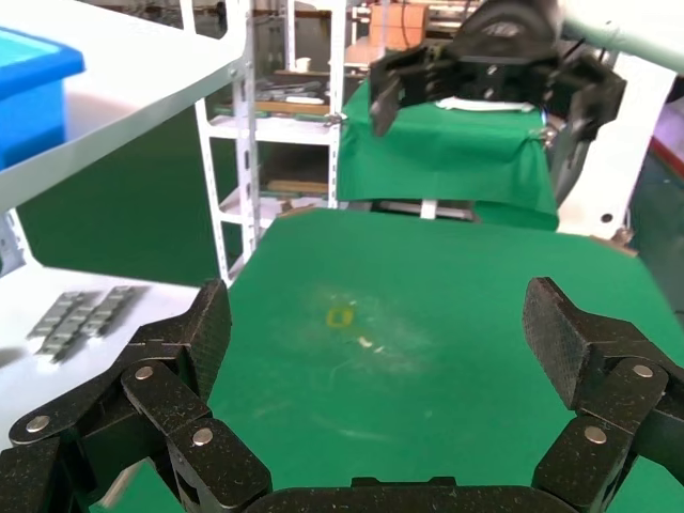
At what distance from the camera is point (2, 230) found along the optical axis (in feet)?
2.421

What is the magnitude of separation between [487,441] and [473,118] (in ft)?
3.322

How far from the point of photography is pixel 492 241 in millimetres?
729

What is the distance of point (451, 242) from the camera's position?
0.720 meters

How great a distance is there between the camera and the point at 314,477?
0.399m

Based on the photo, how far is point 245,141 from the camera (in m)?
0.637

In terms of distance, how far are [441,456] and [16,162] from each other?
40.1 cm

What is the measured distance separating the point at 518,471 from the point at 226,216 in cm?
129.0

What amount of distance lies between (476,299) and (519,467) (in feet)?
0.775

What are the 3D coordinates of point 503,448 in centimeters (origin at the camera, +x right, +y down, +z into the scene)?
(15.2, 18.0, 43.0)

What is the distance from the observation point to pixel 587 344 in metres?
0.117

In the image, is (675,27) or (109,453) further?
(675,27)

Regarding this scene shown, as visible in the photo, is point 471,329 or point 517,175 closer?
point 471,329

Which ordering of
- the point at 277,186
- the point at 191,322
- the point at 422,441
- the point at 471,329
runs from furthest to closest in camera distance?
the point at 277,186 → the point at 471,329 → the point at 422,441 → the point at 191,322

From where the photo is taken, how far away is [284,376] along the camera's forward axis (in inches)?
19.22

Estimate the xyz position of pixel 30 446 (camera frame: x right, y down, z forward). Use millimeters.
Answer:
(-58, 35, 86)

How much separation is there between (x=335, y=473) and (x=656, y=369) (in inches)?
13.75

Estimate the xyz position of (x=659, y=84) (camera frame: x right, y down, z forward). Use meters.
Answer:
(0.997, -0.538, 1.449)

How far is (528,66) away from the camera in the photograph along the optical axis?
28.6cm

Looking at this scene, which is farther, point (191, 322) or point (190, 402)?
point (191, 322)

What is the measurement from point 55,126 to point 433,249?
517 millimetres

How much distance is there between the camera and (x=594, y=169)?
1.616 meters

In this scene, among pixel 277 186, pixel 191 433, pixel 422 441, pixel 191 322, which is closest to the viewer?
pixel 191 433
